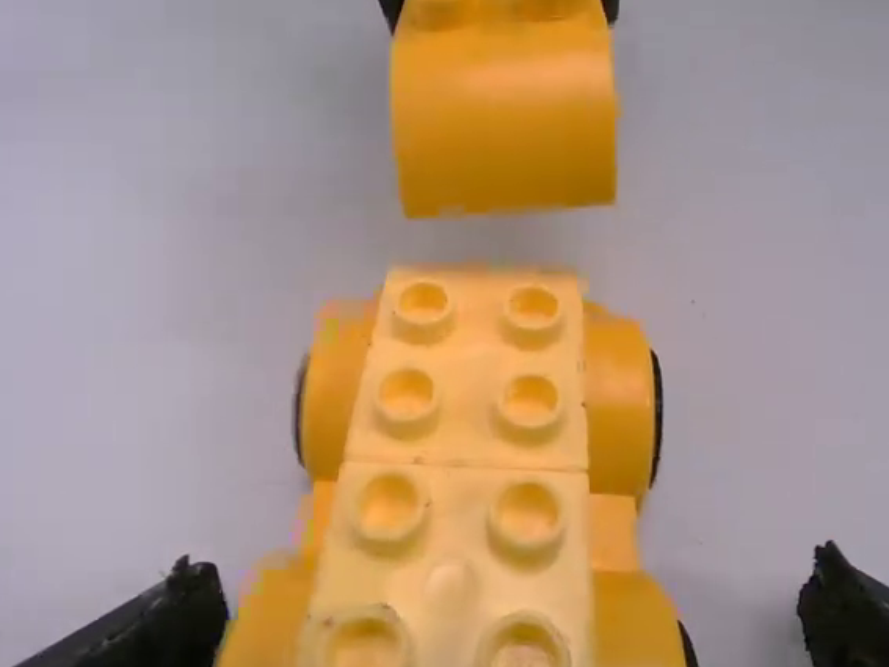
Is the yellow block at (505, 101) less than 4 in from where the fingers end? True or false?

True

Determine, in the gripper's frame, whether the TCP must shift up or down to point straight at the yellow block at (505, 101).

Up

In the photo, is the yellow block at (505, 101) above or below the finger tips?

Above

